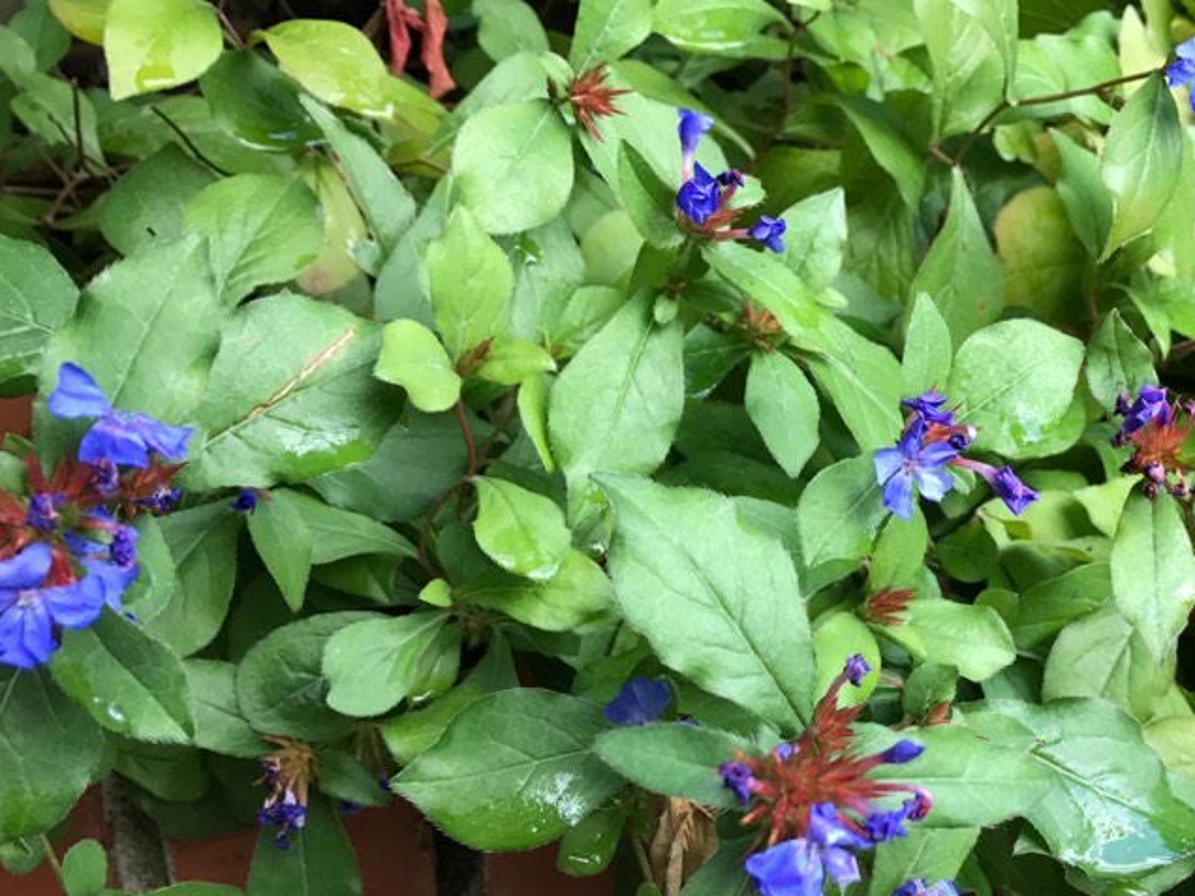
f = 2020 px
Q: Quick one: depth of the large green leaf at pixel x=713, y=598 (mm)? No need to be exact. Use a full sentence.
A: The camera is 422 millimeters from the large green leaf at pixel x=713, y=598.
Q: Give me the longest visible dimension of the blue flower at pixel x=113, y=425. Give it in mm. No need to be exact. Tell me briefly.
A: 28 millimeters or so.
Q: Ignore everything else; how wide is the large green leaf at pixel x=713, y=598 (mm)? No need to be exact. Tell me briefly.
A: Something like 34 millimeters.
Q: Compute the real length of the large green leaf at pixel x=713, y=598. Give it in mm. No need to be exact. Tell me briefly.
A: It comes to about 64 millimeters.
